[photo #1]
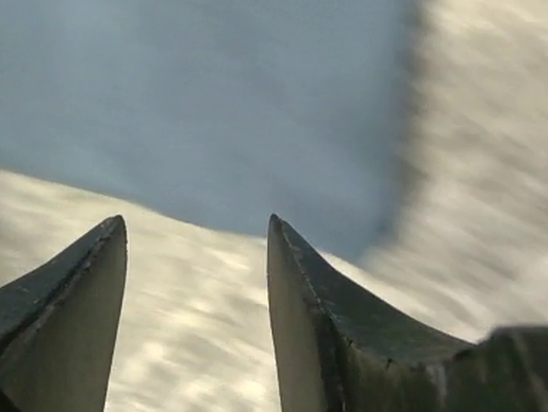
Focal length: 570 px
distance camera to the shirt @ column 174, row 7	22.0 centimetres
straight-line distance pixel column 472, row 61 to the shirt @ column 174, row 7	11.5 centimetres
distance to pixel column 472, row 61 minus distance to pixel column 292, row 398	7.6 centimetres
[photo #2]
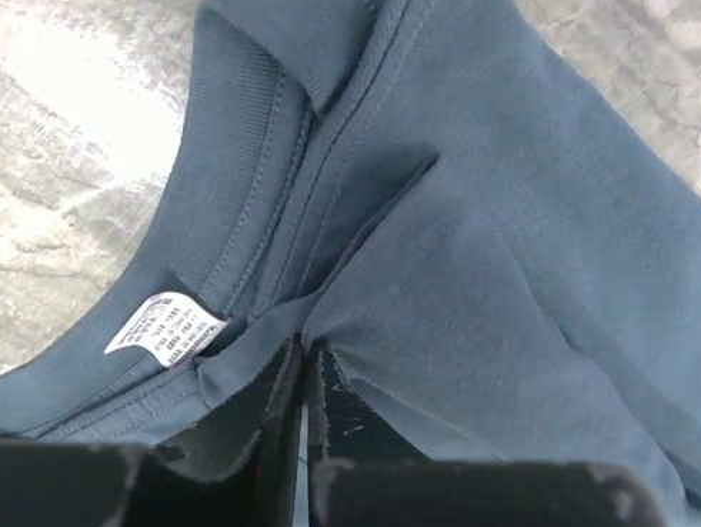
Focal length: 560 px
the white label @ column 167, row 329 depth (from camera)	16.3 centimetres
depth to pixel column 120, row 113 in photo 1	25.1 centimetres
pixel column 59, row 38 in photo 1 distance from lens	25.4 centimetres
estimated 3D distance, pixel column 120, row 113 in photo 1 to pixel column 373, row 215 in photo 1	12.2 centimetres
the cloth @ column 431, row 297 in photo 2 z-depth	15.2 centimetres
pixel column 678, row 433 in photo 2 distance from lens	20.9 centimetres
